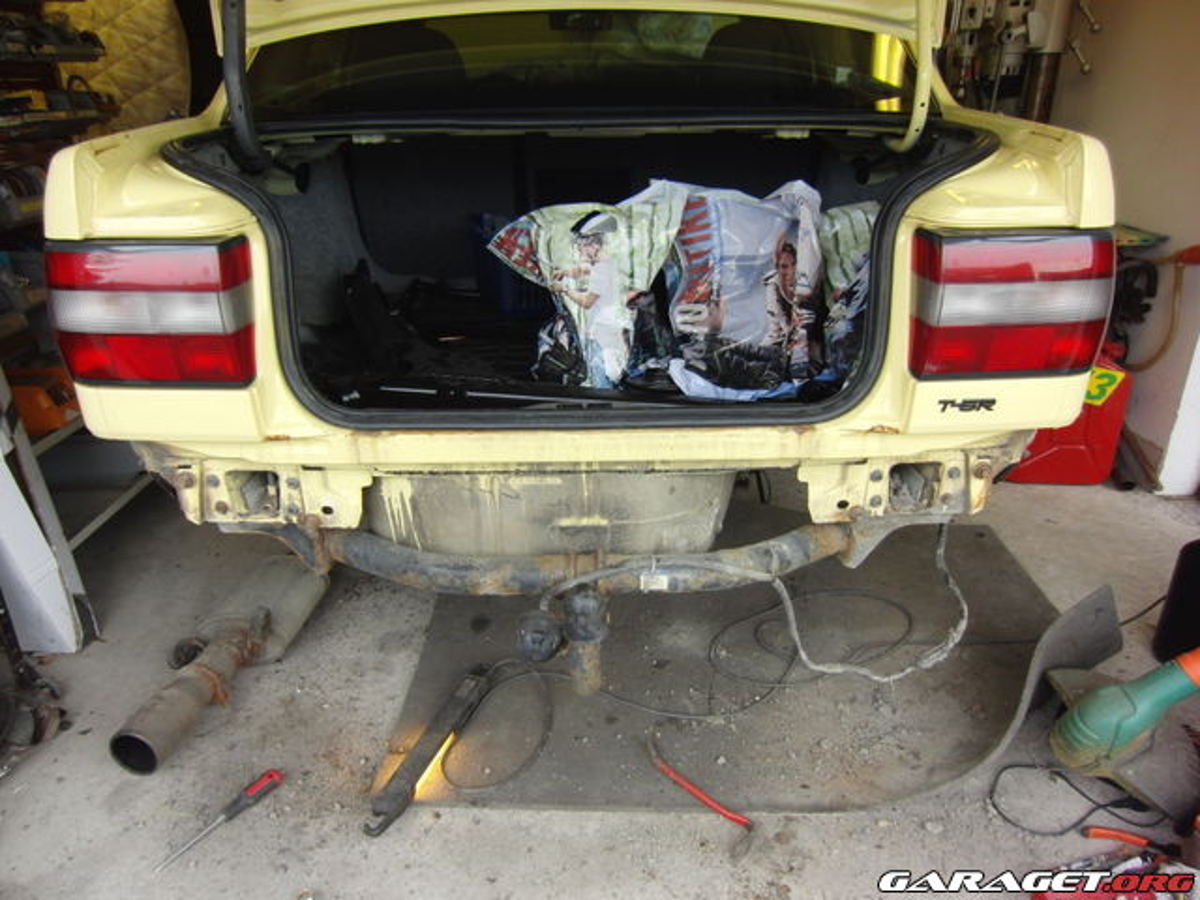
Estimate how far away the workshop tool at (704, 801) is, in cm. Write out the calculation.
Edges: (653, 736), (750, 849)
True span parallel to the image plane ≈ 25.4 cm
Span in the image = √((750 − 653)² + (849 − 736)²) = 149 px
Focal length ≈ 830 px
Distance from the camera = focal length × true span / span in the image = 830 × 25.4 / 149 = 141.5 cm
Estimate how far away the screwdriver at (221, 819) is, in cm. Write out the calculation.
Edges: (155, 871), (282, 770)
True span parallel to the image plane ≈ 26.3 cm
Span in the image = √((282 − 155)² + (871 − 770)²) = 162 px
Distance from the camera = focal length × true span / span in the image = 830 × 26.3 / 162 = 134.7 cm
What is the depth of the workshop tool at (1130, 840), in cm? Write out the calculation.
Edges: (1083, 828), (1180, 851)
True span parallel to the image plane ≈ 15.6 cm
Span in the image = √((1180 − 1083)² + (851 − 828)²) = 100 px
Distance from the camera = focal length × true span / span in the image = 830 × 15.6 / 100 = 129.5 cm
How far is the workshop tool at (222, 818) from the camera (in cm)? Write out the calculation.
Edges: (156, 870), (281, 770)
True span parallel to the image plane ≈ 26.1 cm
Span in the image = √((281 − 156)² + (870 − 770)²) = 160 px
Distance from the camera = focal length × true span / span in the image = 830 × 26.1 / 160 = 135.4 cm
